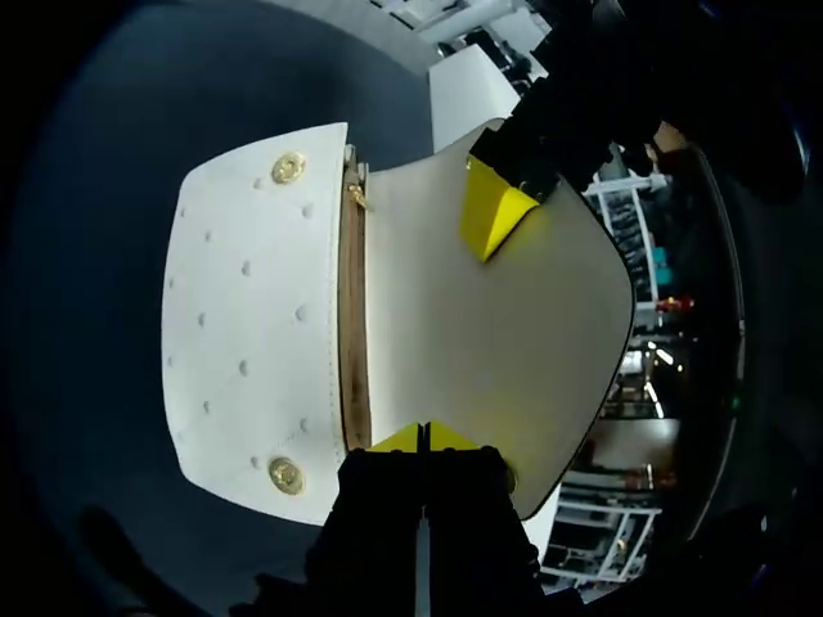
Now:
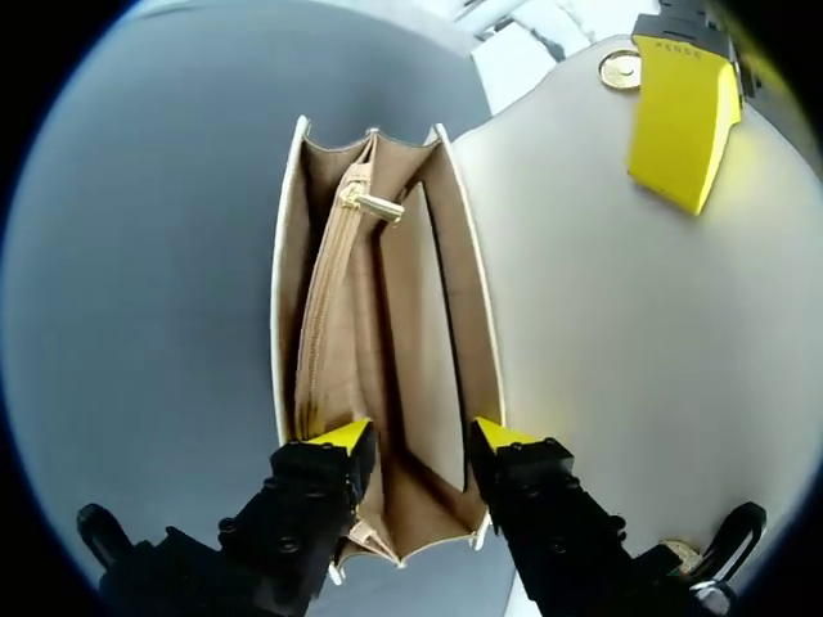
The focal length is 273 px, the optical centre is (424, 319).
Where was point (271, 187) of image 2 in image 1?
hidden
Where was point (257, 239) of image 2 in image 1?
hidden
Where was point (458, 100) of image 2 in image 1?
[404, 122]
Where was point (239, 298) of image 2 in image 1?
hidden
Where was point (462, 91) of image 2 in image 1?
[410, 112]
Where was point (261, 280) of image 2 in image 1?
hidden
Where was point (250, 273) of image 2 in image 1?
hidden
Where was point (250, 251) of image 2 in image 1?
hidden
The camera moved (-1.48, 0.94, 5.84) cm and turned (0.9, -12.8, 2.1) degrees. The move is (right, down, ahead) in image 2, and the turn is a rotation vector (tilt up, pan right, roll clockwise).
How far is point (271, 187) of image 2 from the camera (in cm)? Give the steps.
In image 1: hidden, so can't triangulate
Depth ≈ 17.0 cm
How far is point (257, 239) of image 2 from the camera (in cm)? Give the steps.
In image 1: hidden, so can't triangulate
Depth ≈ 16.4 cm
